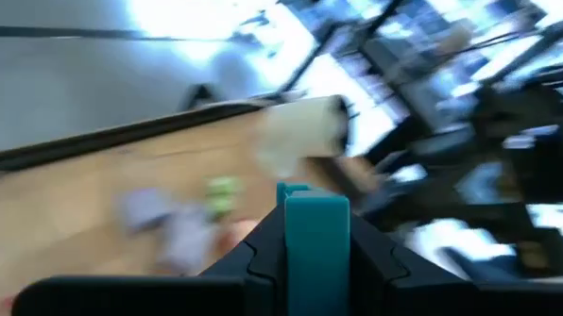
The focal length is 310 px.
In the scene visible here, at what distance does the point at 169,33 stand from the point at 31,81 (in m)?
1.05

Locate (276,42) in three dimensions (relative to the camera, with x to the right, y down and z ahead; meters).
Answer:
(-0.053, -1.132, 3.022)

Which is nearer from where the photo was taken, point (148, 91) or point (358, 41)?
point (358, 41)

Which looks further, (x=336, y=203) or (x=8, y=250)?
(x=8, y=250)

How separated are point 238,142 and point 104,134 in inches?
9.26

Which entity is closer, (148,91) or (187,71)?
(148,91)

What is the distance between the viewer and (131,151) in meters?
0.45

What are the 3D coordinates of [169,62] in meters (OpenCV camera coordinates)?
(-0.739, -0.629, 2.016)

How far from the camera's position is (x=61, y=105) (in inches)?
54.80

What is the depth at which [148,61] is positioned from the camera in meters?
1.91

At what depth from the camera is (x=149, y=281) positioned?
0.04 meters

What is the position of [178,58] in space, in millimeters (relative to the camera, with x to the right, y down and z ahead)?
(-708, -677, 2089)

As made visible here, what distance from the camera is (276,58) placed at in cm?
293.2

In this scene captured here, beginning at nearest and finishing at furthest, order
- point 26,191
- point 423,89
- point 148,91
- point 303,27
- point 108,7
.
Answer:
point 26,191 < point 423,89 < point 148,91 < point 108,7 < point 303,27

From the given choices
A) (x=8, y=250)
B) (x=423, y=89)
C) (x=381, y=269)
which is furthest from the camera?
(x=423, y=89)

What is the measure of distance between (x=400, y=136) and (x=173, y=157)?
720 mm

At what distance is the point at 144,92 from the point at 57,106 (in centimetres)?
44.1

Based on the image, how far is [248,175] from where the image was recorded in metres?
0.56

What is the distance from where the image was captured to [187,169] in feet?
1.61

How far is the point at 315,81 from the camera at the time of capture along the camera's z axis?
2389 millimetres

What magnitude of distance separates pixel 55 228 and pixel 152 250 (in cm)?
10.9

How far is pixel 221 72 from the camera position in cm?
228.7

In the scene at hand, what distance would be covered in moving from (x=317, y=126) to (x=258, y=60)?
7.803ft
